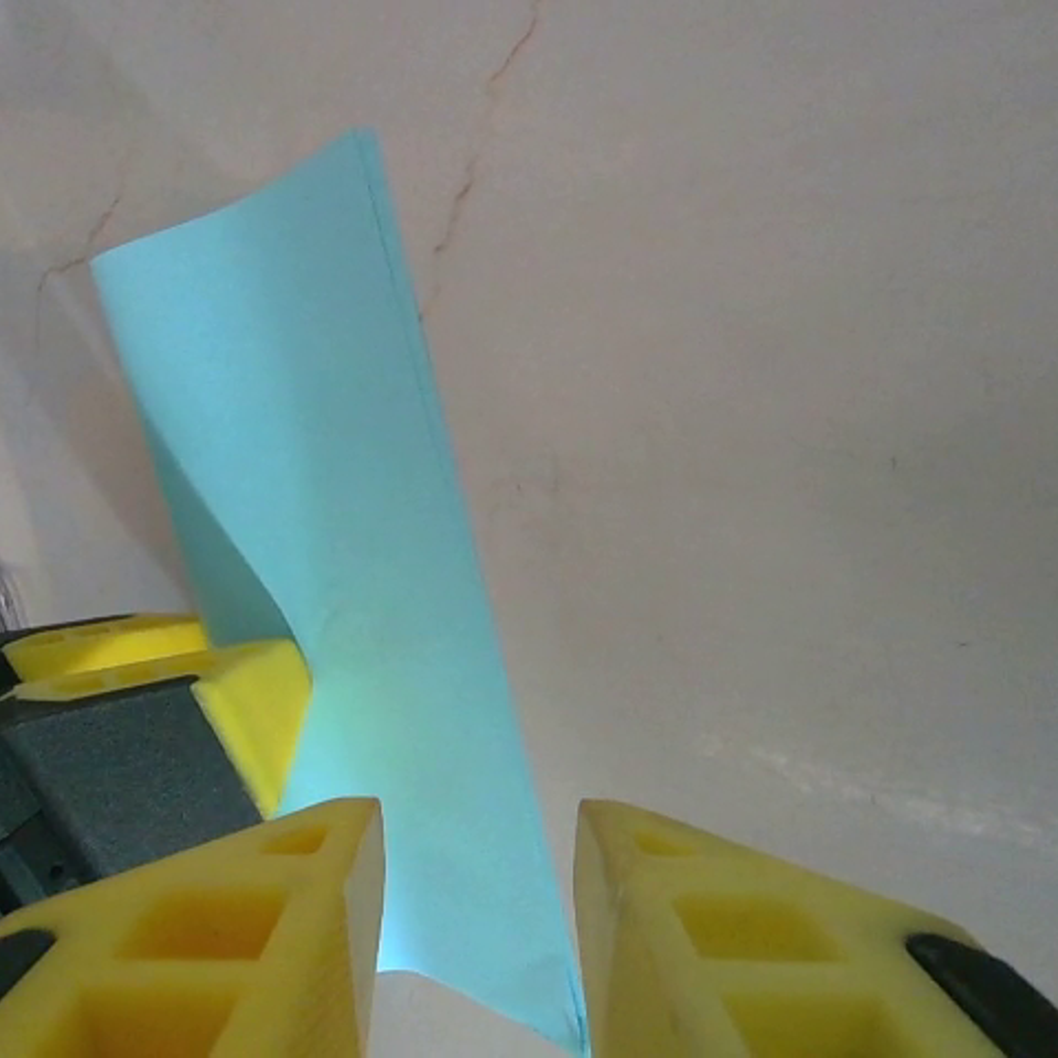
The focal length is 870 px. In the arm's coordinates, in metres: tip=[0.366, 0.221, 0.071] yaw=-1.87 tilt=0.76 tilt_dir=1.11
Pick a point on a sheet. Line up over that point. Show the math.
Sheet: at (342, 554)
Where the gripper would land: (734, 652)
Offset right in the picture ≈ -0.096 m
Offset up in the picture ≈ -0.011 m (as if seen from straight overhead; perspective puts the point's pixel above the landing spot)
Picture right, in the arm's axes = (cos(yaw), sin(yaw)) = (cos(-1.87), sin(-1.87)) = (-0.295, -0.956)
Picture up, in the arm's axes = (-sin(yaw), cos(yaw)) = (0.956, -0.295)
Move = offset right × picture right + offset up × picture up = -0.096 × (-0.295, -0.956) + (-0.011) × (0.956, -0.295) = (0.018, 0.095) m
Goal = tip + move = (0.366, 0.221) + (0.018, 0.095) = (0.384, 0.316) m
Distance to move = √(0.018² + 0.095²) = 0.097 m
Lined up before moving (within 0.02 m)? 0.097 ≥ 0.02, so no
